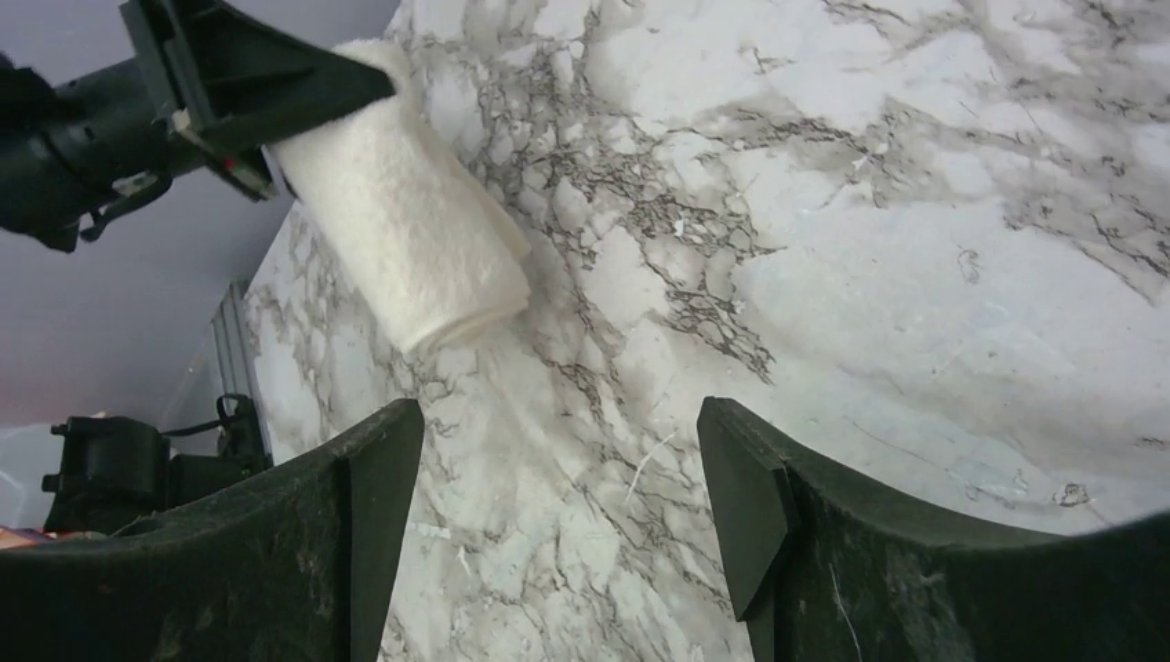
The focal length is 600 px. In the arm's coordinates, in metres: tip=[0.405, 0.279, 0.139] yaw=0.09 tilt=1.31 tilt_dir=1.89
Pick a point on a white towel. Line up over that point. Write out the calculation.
White towel: pixel (428, 244)
Where the gripper would land: (771, 460)
Offset right in the image ≈ -0.114 m
Offset up in the image ≈ 0.101 m
Image right, in the arm's axes = (cos(yaw), sin(yaw)) = (cos(0.09), sin(0.09)) = (0.996, 0.090)
Image up, in the arm's axes = (-sin(yaw), cos(yaw)) = (-0.090, 0.996)
Move = offset right * image right + offset up * image up = -0.114 * (0.996, 0.090) + 0.101 * (-0.090, 0.996) = (-0.123, 0.090) m
Goal = tip + move = (0.405, 0.279) + (-0.123, 0.090) = (0.282, 0.369) m
Length of the move = sqrt((-0.123)^2 + 0.090^2) = 0.152 m
Lined up already (within 0.02 m)? 0.152 >= 0.02, so no
